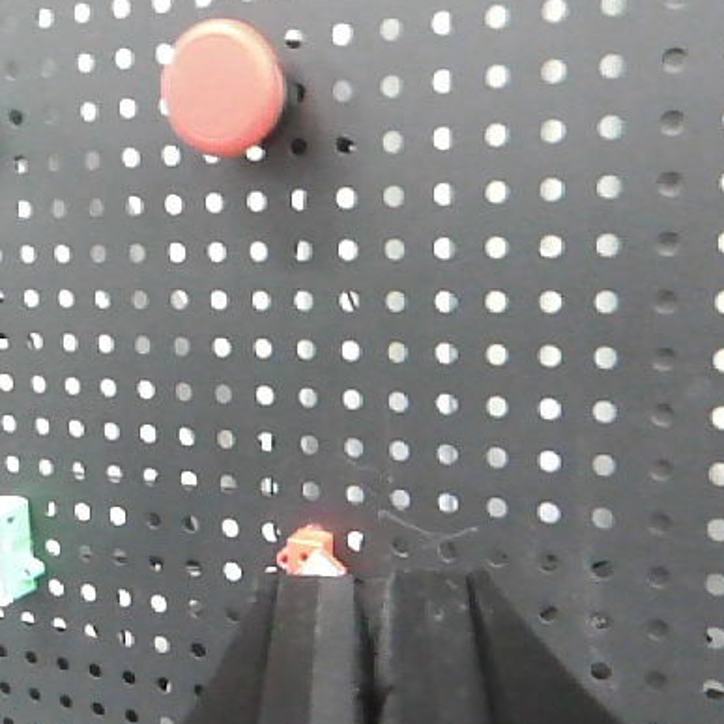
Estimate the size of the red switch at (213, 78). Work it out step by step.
Actual size: about 4.0 cm
Opposite edges: (176, 42), (269, 134)
Apparent size = sqrt((269 - 176)^2 + (134 - 42)^2) = 131 px
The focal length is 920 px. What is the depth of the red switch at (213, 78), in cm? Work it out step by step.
Distance from the camera = focal length * actual size / apparent size = 920 * 4.0 / 131 = 28.1 cm
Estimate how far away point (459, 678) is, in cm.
8.9
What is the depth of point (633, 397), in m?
0.263
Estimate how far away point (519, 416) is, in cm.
27.7
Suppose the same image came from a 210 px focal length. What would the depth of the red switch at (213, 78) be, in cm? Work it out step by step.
Distance from the camera = focal length * actual size / apparent size = 210 * 4.0 / 131 = 6.4 cm
